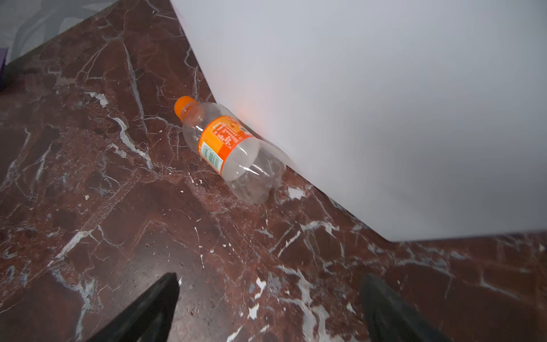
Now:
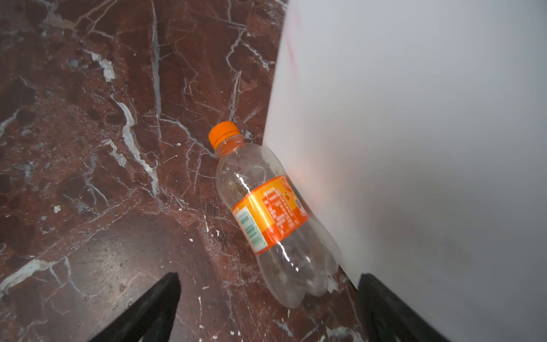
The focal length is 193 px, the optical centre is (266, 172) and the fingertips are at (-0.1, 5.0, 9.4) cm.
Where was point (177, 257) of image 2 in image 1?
[174, 205]
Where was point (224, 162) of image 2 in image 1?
[186, 123]
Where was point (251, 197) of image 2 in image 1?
[205, 133]
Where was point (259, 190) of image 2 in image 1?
[209, 126]
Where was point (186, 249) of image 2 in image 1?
[179, 198]
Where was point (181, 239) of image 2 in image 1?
[175, 193]
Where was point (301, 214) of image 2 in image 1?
[245, 134]
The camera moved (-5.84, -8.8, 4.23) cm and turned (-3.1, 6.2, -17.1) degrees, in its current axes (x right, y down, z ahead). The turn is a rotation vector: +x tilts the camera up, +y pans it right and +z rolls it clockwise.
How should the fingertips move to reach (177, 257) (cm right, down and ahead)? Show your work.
In image 1: (174, 205)
Lens distortion: small
With the camera's turn undone = (174, 205) rotated by (3.1, -6.2, 17.1) degrees = (143, 163)
Shift in y = 163 - 257 = -94 px
Pixels from centre = 163 - 172 = -9 px
Depth = (focal length * move down - pixels from centre * move ahead) / shift = (193 * (-8.8) - (-9) * 4.23) / (-94) = (-1698.4 - (-38.07)) / (-94) = -1660.33 / (-94) = 17.7 cm
Right of the camera ~ -8.1 cm
Down from the camera ~ 7.3 cm
Offset = (right, down, depth) - fingertips = (-8.1, 7.3, 17.7) - (-0.1, 5.0, 9.4) = (-8.0, 2.3, 8.3) cm
Would closing now pinch that exact spot? no
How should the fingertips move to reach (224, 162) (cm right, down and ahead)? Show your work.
In image 1: (186, 123)
Lens distortion: small
With the camera's turn undone = (186, 123) rotated by (3.1, -6.2, 17.1) degrees = (180, 83)
Shift in y = 83 - 162 = -79 px
Pixels from centre = 83 - 172 = -89 px
Depth = (focal length * move down - pixels from centre * move ahead) / shift = (193 * (-8.8) - (-89) * 4.23) / (-79) = (-1698.4 - (-376.47)) / (-79) = -1321.93 / (-79) = 16.7 cm
Right of the camera = (x - centre x) * depth / focal length = (224 - 266) * 16.7 / 193 = -3.6 cm
Down from the camera = (y - centre y) * depth / focal length = (162 - 172) * 16.7 / 193 = -0.9 cm
Offset = (right, down, depth) - fingertips = (-3.6, -0.9, 16.7) - (-0.1, 5.0, 9.4) = (-3.5, -5.9, 7.3) cm
Would closing now pinch that exact spot? no
